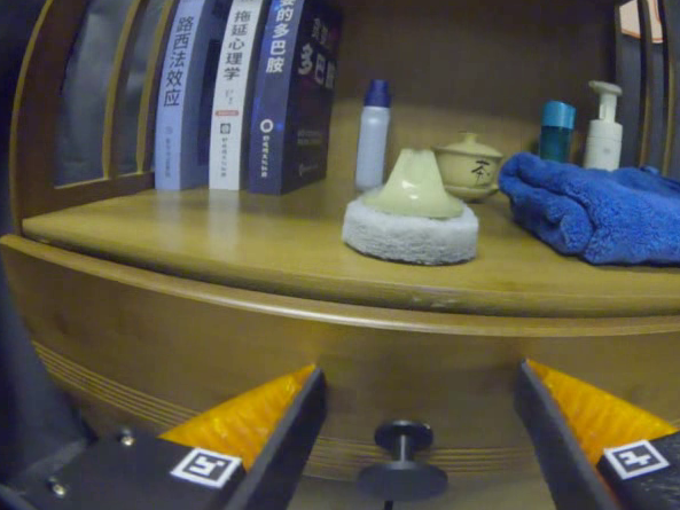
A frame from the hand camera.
Q: Range to the folded blue towel near (625, 211)? [cm]
A: 16.5 cm
Q: The dark round knob near (401, 438) is how far from the camera? [cm]
A: 14.0 cm
Q: I want to know how far the pale handle near (415, 188) is from the camera. [cm]
A: 19.1 cm
Q: Estimate the distance that separates the countertop near (251, 245) and the pale handle near (415, 188). [cm]
A: 9.3 cm
Q: Say how far the small lidded pot near (468, 164) is from the dark round knob near (401, 438). [cm]
A: 30.9 cm
Q: How long would a straight line from the folded blue towel near (625, 211) to the spot at pixel (200, 424) be? [cm]
A: 23.1 cm
Q: Need depth of the small lidded pot near (468, 164) from the camera. [cm]
A: 35.5 cm
